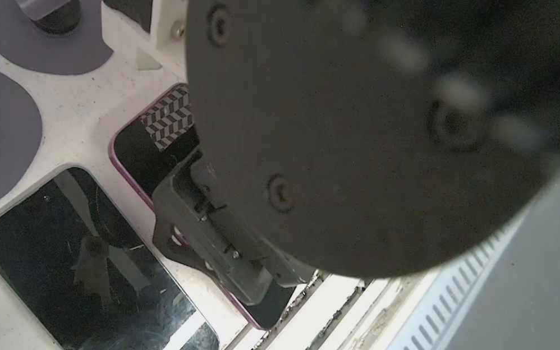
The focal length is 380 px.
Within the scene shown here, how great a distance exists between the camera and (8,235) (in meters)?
0.198

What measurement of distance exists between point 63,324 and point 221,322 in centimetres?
9.9

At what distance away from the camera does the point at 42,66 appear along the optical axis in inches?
8.78

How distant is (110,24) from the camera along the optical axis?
127 millimetres

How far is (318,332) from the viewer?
286mm

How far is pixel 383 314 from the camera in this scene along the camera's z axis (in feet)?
1.024

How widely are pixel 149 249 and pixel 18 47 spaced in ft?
0.487

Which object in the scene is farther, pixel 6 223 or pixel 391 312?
pixel 391 312

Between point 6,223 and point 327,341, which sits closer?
point 6,223

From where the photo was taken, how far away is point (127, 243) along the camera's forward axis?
0.753 feet

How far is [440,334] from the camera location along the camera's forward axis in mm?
338

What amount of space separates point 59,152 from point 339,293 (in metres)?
0.221

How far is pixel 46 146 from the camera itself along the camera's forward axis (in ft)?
0.714

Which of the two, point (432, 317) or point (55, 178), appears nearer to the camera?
point (55, 178)

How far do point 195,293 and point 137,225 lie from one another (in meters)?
0.058

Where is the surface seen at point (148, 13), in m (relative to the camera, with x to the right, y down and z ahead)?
(-0.042, -0.048, 0.114)

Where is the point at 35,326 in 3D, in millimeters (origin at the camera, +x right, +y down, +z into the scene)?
(-143, 84, 201)

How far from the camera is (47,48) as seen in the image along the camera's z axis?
227mm

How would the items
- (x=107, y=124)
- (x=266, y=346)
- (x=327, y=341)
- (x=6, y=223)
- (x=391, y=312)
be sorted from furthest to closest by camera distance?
(x=391, y=312)
(x=327, y=341)
(x=266, y=346)
(x=107, y=124)
(x=6, y=223)

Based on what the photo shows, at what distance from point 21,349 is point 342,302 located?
21.9 centimetres

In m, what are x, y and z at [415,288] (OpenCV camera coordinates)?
(0.107, 0.087, 0.333)

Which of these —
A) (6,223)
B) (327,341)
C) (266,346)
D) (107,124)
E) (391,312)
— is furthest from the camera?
(391,312)
